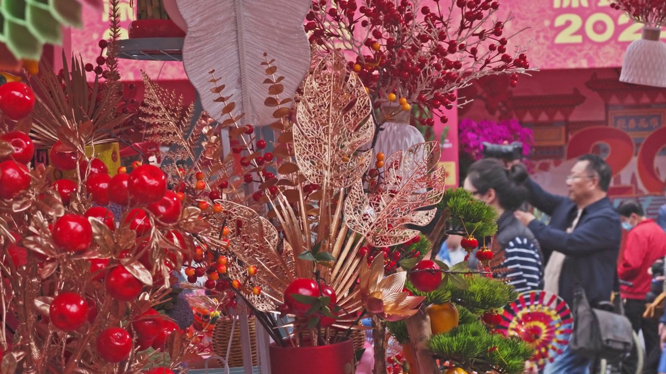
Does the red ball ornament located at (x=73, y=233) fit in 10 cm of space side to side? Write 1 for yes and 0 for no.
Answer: 1
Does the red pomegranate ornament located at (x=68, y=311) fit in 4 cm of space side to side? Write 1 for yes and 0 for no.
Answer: 0
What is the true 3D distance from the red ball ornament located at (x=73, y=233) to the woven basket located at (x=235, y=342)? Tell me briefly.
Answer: My estimate is 124 cm.
